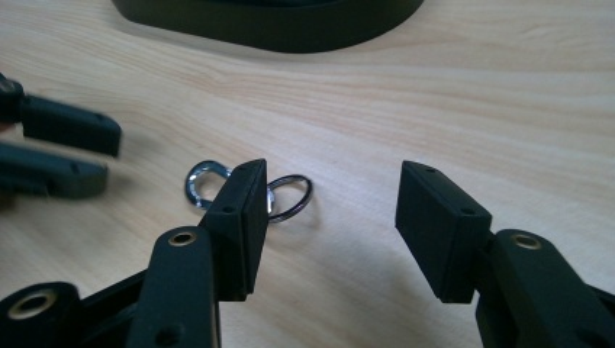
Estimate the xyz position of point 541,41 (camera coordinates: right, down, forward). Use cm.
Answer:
(12.7, -7.1, 16.8)

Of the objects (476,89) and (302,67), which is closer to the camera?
(476,89)

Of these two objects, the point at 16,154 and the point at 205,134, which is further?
the point at 205,134

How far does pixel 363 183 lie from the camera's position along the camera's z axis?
0.462ft

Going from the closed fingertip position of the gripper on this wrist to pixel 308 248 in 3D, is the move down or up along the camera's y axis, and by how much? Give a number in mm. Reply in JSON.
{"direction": "down", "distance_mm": 24}

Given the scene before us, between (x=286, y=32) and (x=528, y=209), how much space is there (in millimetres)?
156

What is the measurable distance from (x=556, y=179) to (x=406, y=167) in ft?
0.246

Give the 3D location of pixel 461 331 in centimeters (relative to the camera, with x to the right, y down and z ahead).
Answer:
(5.1, 5.2, 10.3)

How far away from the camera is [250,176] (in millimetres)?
90

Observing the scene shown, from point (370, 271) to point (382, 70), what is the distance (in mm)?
114

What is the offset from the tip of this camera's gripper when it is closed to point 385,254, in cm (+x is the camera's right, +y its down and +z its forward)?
(2.1, 2.5, 0.9)

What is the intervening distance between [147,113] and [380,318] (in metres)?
0.177

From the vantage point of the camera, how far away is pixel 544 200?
121 mm

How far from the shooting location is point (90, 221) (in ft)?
0.517

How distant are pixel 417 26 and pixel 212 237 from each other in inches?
7.28

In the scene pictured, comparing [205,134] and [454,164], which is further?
[205,134]

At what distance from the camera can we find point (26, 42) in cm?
29.1

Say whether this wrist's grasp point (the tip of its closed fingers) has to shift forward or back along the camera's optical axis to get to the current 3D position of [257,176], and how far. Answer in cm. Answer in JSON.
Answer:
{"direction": "back", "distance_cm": 2.0}

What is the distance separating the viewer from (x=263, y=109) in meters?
0.180

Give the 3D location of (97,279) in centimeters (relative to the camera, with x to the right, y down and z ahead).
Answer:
(-9.2, 4.7, 13.8)

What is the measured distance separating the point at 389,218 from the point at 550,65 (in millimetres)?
118

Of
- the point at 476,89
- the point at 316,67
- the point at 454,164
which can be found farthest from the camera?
the point at 316,67

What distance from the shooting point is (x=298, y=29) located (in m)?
0.187

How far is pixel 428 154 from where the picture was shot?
0.143 m

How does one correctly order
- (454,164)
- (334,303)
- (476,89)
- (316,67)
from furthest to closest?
1. (316,67)
2. (476,89)
3. (454,164)
4. (334,303)

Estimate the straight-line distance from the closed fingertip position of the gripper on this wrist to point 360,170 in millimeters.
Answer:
37

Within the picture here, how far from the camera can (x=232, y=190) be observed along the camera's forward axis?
8.2 cm
